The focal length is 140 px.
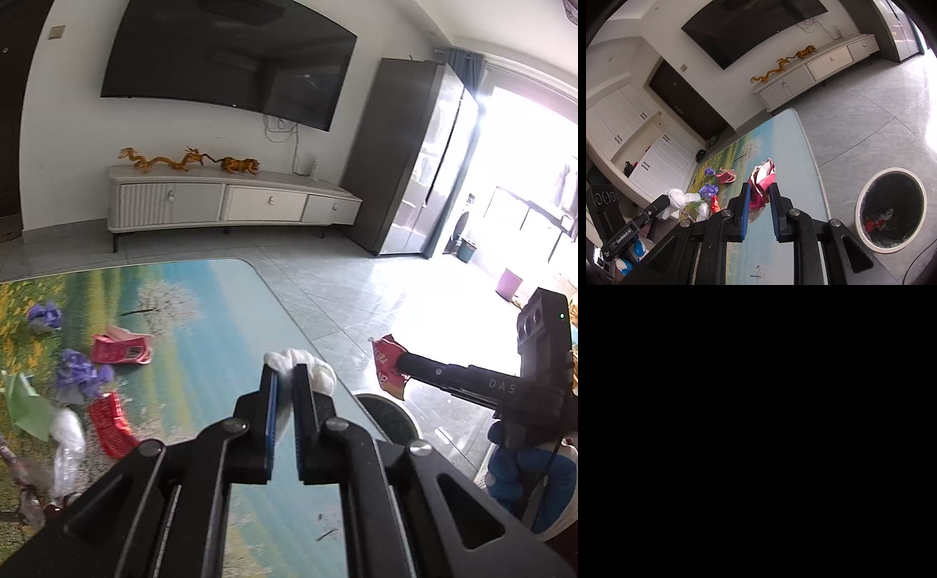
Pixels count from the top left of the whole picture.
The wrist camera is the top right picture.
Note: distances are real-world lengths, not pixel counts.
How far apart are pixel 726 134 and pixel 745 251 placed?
2.288 m

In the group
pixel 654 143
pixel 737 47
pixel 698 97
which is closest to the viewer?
pixel 737 47

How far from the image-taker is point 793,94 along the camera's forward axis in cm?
131.4

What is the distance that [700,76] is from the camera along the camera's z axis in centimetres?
140.2

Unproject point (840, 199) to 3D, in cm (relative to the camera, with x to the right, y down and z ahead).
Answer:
(39.7, 23.1, 54.9)

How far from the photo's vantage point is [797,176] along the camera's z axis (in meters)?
0.257

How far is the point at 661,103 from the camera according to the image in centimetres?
204.1

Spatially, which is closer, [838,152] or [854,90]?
[838,152]

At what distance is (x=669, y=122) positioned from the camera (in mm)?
2205

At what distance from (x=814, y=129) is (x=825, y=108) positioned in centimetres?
27.7

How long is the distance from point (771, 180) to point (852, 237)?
93mm

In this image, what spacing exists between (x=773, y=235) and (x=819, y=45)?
6.088 ft

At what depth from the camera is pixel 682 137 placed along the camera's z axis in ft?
7.848

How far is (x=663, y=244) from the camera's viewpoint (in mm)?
46

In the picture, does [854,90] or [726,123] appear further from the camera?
[726,123]

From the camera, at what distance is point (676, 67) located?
1.281 m

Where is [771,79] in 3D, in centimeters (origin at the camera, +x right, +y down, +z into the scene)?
(12.3, -73.8, 122.2)
